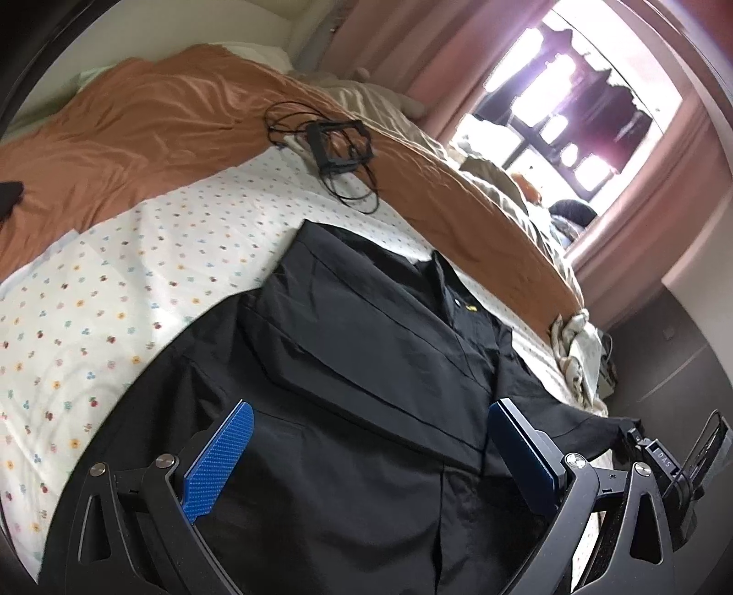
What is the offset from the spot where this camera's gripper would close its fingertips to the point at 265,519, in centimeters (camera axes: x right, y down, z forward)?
(-6.5, 9.2, 0.4)

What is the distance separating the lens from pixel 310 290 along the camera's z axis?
29.5cm

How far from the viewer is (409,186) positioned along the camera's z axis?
22.83 inches

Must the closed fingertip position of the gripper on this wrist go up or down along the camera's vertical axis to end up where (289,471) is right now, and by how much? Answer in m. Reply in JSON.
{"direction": "down", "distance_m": 0.069}

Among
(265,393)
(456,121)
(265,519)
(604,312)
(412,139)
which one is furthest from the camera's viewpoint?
(604,312)

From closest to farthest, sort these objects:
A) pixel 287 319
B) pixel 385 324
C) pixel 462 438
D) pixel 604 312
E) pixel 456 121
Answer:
pixel 287 319 < pixel 462 438 < pixel 385 324 < pixel 456 121 < pixel 604 312

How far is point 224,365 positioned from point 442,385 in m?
0.245

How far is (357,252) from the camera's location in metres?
0.387

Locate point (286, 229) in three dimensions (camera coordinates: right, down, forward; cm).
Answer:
(-11.8, -12.7, 37.3)

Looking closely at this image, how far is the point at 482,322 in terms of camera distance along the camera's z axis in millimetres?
487

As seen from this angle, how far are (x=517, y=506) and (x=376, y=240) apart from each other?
1.571 ft

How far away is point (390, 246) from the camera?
1.653 feet

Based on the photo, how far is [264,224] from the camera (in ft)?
1.149

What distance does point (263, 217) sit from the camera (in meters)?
0.359

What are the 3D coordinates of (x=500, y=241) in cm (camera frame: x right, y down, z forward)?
(34.4, -19.9, 65.4)

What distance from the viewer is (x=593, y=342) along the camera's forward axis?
2.314 feet

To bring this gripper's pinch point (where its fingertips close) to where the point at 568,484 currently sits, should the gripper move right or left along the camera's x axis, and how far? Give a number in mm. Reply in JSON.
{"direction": "right", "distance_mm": 59}

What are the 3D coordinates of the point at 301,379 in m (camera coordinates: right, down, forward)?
(-0.057, 0.051, 0.225)

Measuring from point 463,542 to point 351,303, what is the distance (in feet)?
0.946

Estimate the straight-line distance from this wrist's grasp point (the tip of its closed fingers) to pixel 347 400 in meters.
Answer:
0.117

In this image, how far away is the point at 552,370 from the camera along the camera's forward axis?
0.588 m

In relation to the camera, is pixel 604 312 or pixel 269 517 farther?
pixel 604 312

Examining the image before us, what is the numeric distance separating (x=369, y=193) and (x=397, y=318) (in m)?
0.312

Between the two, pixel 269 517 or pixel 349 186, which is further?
pixel 349 186

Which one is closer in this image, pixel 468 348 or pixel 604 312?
pixel 468 348

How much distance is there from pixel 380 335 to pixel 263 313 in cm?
13.8

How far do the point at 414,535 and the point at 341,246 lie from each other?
352mm
